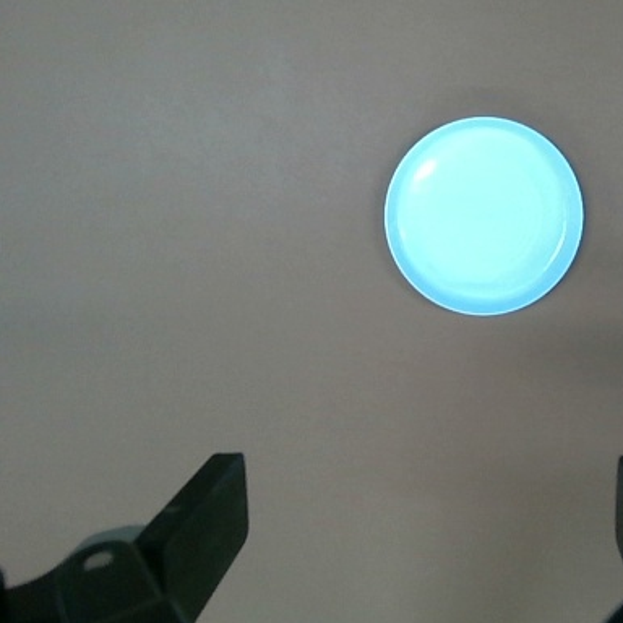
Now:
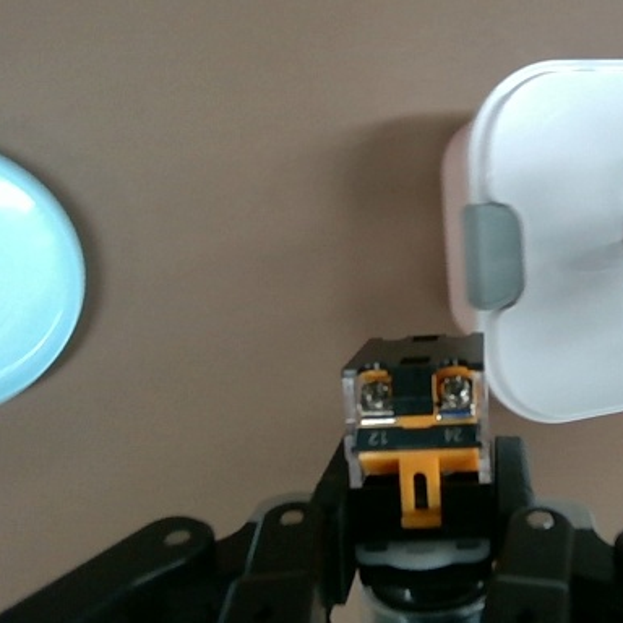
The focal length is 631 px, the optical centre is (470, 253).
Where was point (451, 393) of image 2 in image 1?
moved
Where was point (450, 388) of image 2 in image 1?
moved
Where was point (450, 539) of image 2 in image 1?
moved
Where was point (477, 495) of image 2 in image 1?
moved
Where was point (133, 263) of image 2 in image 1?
[607, 241]
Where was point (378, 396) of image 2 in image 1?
moved
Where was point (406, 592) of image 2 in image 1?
moved
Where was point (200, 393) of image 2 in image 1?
[619, 352]
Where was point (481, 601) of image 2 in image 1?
moved
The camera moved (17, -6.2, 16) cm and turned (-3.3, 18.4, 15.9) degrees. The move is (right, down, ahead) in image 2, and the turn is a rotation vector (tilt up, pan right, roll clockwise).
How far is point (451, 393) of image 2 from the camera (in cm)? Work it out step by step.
Same point in image 1: it moved, so can't triangulate
Depth by eye: about 12.6 cm
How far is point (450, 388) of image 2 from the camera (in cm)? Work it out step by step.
Same point in image 1: it moved, so can't triangulate
Depth by eye: about 12.6 cm
